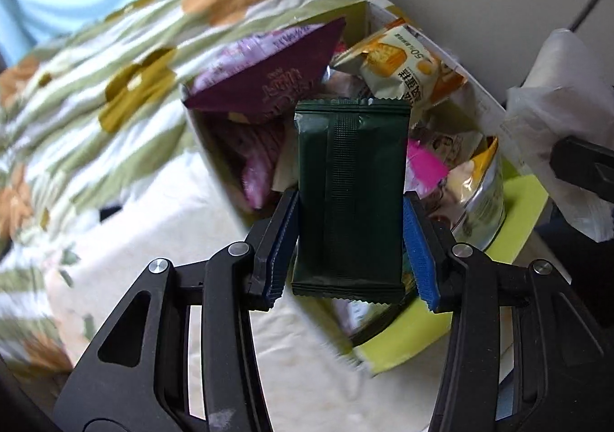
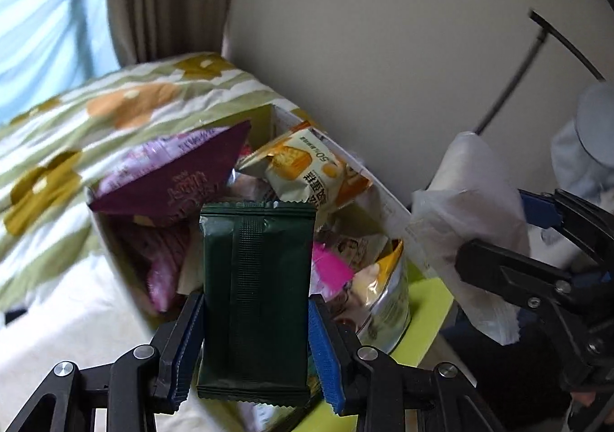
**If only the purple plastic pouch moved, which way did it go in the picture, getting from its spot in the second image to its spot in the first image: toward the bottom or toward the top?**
toward the top

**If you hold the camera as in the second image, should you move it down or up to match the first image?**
down

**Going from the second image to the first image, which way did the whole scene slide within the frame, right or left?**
right

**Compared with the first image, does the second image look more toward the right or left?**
right

